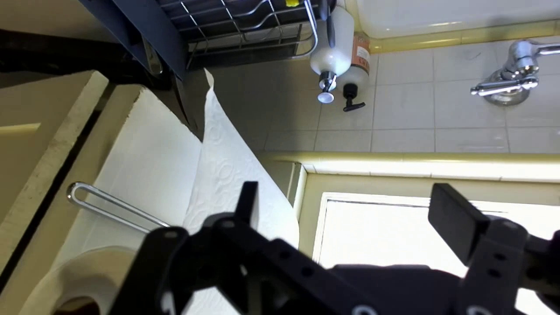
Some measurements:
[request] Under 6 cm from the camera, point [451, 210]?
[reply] No.
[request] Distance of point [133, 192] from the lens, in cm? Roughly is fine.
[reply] Point [133, 192] appears at a camera distance of 37 cm.
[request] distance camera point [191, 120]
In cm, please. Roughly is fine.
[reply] Measured from the camera, point [191, 120] is 70 cm away.
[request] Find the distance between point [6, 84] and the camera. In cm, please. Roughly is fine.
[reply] Along the camera's viewing axis, point [6, 84] is 93 cm out.
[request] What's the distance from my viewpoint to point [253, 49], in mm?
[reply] Along the camera's viewing axis, point [253, 49] is 635 mm out.
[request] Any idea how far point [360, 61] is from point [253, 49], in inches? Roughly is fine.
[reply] The real-world distance between point [360, 61] and point [253, 49] is approximately 8 in.
